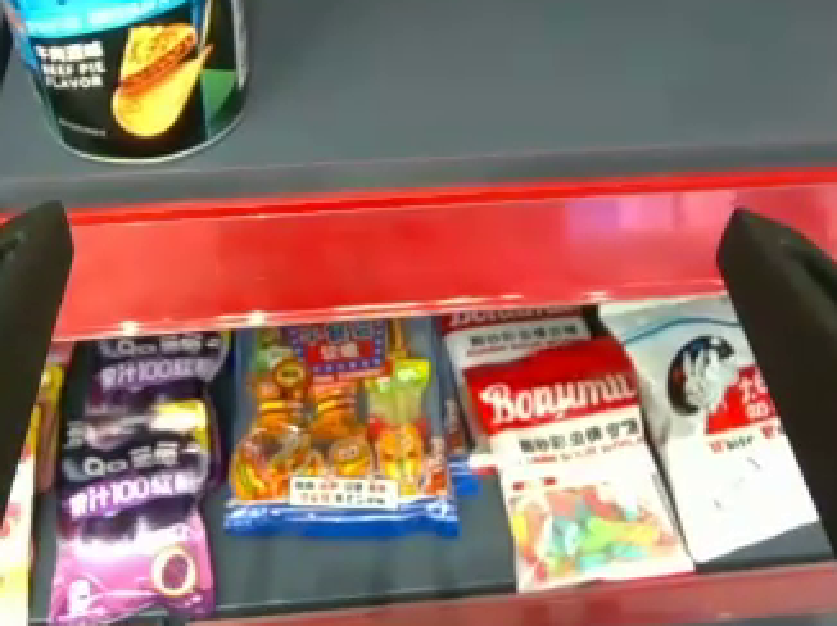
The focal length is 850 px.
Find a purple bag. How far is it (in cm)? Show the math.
Location: (142, 447)
Edge pixels: (63, 479), (204, 487)
Size in the image = √((204 - 63)² + (487 - 479)²) = 141 px
Physical size ≈ 10.1 cm
Depth = focal length × physical size / size in the image = 850 × 10.1 / 141 = 60.9 cm
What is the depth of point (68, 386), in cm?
64.5
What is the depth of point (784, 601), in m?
0.600
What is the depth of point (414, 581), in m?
0.568
